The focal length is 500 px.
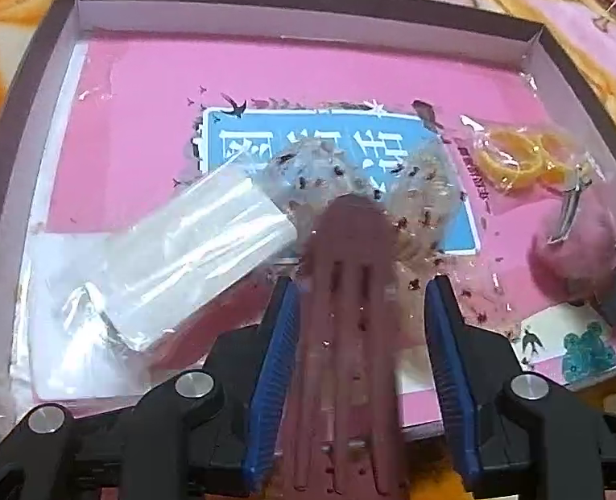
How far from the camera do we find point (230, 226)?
0.169 metres

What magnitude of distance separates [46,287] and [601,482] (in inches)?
6.67

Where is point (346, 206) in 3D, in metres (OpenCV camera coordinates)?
(0.013, -0.014, 0.164)

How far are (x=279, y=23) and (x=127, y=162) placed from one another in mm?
124

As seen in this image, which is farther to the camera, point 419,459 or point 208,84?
point 208,84

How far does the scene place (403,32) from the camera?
0.919ft

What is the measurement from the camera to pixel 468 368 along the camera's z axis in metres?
0.090

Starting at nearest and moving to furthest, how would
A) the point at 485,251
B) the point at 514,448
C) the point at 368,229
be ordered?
the point at 514,448
the point at 368,229
the point at 485,251

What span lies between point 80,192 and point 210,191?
6.6 cm

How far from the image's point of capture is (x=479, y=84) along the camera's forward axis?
0.948 ft

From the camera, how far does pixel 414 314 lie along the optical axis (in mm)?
173

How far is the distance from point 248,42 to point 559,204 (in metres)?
0.198

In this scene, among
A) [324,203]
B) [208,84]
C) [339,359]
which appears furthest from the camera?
[208,84]

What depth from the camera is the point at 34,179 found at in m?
0.190

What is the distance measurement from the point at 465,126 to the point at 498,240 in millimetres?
75

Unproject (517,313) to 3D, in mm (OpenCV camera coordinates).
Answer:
(92, 31, 207)

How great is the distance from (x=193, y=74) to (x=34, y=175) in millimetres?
100

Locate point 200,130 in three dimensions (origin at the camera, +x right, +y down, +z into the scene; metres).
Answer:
(-0.051, -0.055, 0.224)

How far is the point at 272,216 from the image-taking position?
0.174 m

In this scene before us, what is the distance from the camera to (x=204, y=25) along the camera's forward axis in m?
0.256

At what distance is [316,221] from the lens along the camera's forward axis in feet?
0.586

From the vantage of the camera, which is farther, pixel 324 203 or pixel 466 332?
pixel 324 203

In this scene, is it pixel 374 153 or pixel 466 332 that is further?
pixel 374 153
